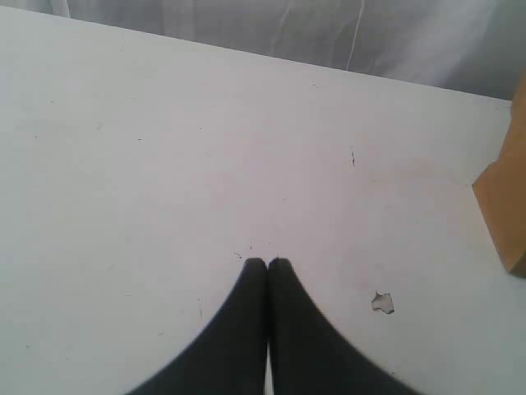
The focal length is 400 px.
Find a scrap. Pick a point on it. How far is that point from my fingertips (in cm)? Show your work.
Where the fingertips would meet: pixel (267, 287), depth ~ 12.0 cm
Scrap: pixel (382, 304), depth ~ 36.9 cm
Ahead = object depth - fingertip depth = 36.9 - 12.0 = 24.9 cm
Right of the fingertips ~ 10.8 cm
Down from the fingertips ~ 8.1 cm
Total distance = sqrt(ahead**2 + right**2 + down**2) = sqrt(24.9**2 + 10.8**2 + 8.1**2) = 28.3 cm
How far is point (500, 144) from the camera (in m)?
0.618
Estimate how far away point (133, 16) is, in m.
0.829
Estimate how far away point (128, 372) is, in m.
0.294
